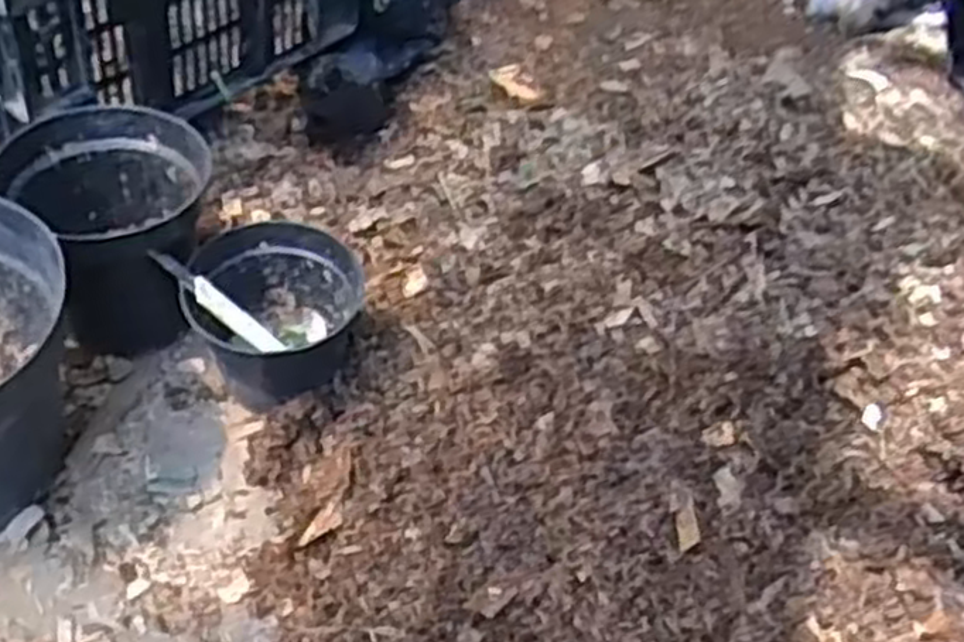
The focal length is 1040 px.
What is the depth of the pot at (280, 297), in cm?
78.7
